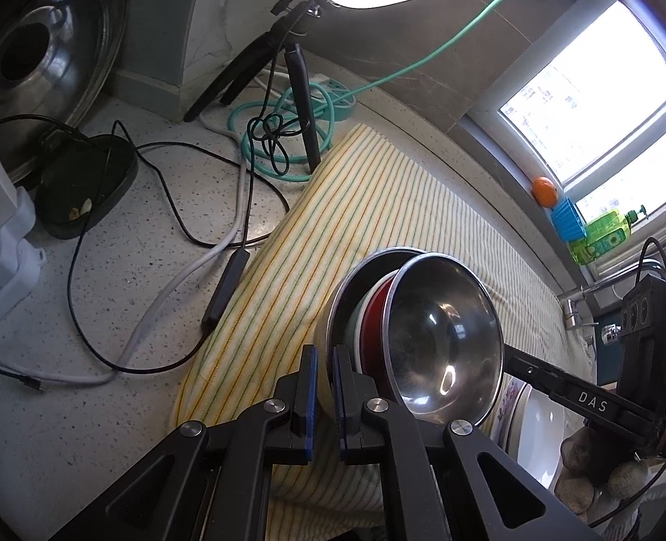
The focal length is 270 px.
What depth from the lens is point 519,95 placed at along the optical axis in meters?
0.413

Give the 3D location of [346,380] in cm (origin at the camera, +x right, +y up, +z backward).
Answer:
(0.5, -3.9, -9.1)

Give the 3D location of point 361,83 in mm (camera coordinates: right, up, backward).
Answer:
(57, 353, -420)

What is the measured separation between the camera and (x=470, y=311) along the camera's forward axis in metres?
0.173

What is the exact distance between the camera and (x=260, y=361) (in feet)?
0.583

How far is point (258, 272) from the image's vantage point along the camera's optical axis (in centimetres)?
20.6

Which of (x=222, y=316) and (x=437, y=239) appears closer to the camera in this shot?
(x=222, y=316)

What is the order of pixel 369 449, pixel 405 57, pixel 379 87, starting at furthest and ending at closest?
1. pixel 379 87
2. pixel 405 57
3. pixel 369 449

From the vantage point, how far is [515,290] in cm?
36.2

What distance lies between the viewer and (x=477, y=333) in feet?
0.551

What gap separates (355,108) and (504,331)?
0.446 m

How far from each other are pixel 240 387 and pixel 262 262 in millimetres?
98

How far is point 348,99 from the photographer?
38.8 cm

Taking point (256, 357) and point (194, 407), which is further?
point (256, 357)

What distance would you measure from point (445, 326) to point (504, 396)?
158mm

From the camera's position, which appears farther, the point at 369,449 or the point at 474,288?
the point at 474,288

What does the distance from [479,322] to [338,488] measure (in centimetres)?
16.6

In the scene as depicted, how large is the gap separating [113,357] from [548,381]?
0.312 meters

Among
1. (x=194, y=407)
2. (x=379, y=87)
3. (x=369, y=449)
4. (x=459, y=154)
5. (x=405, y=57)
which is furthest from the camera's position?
(x=459, y=154)

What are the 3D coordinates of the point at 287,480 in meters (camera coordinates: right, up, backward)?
(-0.032, -0.152, -0.151)

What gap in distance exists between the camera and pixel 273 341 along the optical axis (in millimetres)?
186

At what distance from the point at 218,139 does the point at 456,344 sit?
1.070 feet

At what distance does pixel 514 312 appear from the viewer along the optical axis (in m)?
0.337
